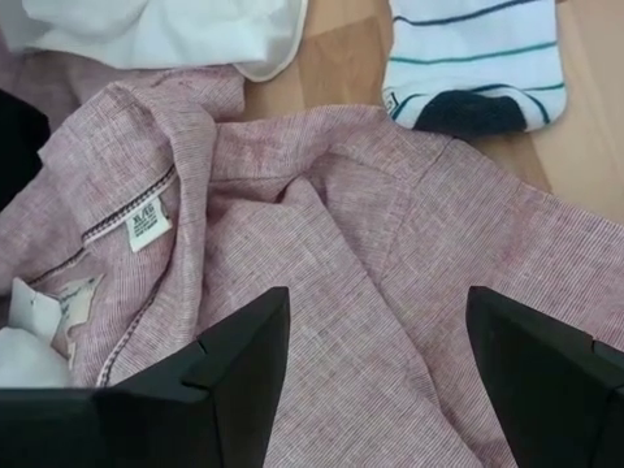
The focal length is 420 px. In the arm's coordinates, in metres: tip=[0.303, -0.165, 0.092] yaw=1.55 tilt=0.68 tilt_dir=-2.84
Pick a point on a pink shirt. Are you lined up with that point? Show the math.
Pink shirt: pixel (346, 234)
Going straight down, the gripper lands at: (403, 329)
Gap right in the picture ≈ -0.024 m
Gap up in the picture ≈ 0.044 m
Picture right, in the arm's axes = (cos(yaw), sin(yaw)) = (cos(1.55), sin(1.55)) = (0.021, 1.000)
Picture up, in the arm's axes = (-sin(yaw), cos(yaw)) = (-1.000, 0.021)
Move = gap right · picture right + gap up · picture up = -0.024 · (0.021, 1.000) + 0.044 · (-1.000, 0.021) = (-0.045, -0.023) m
Target = tip + move = (0.303, -0.165) + (-0.045, -0.023) = (0.258, -0.188) m
Distance to move = √((-0.045)² + (-0.023)²) = 0.051 m
Lined up (within 0.02 m)? 0.051 ≥ 0.02, so no
